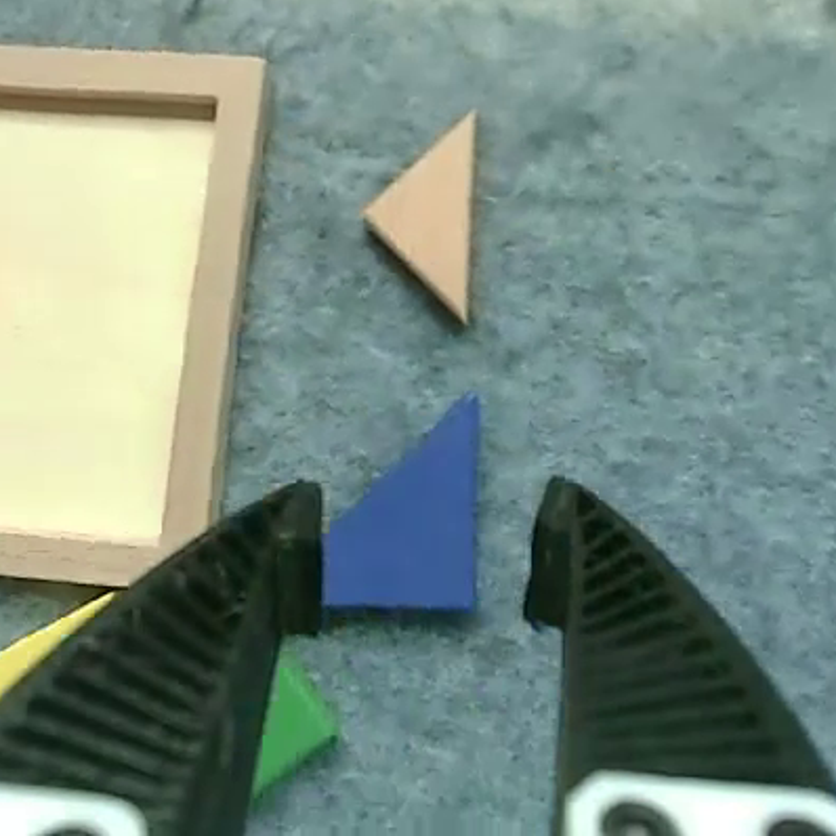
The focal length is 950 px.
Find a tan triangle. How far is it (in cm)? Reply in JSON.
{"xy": [431, 223], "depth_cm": 20.6}
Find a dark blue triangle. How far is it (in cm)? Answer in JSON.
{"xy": [419, 532], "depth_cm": 19.8}
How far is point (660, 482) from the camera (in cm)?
20.3
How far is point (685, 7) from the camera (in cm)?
21.4
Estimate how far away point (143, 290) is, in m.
0.217
